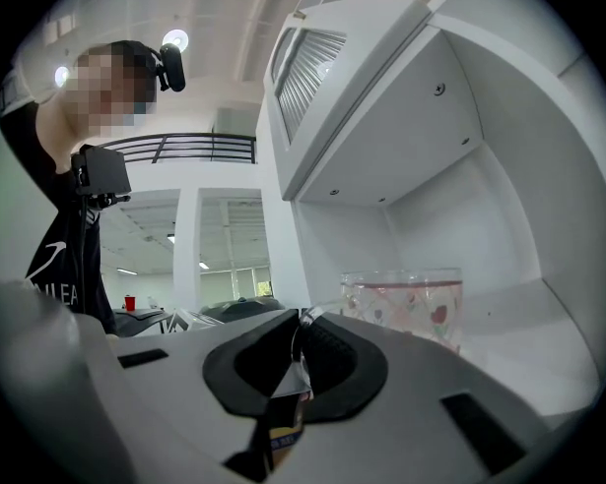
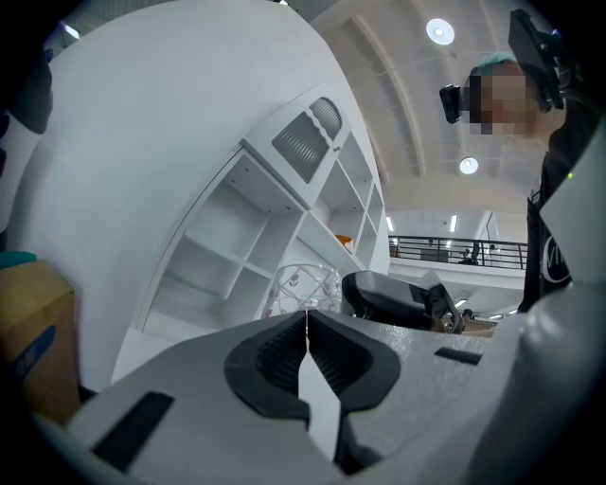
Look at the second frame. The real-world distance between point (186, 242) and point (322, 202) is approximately 764 mm.
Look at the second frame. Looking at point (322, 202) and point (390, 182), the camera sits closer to point (322, 202).
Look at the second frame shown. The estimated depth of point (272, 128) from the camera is 349 mm.
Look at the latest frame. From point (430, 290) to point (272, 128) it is 508 mm.
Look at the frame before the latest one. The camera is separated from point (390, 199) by 290 mm.
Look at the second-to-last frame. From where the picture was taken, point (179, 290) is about 1121 mm away.
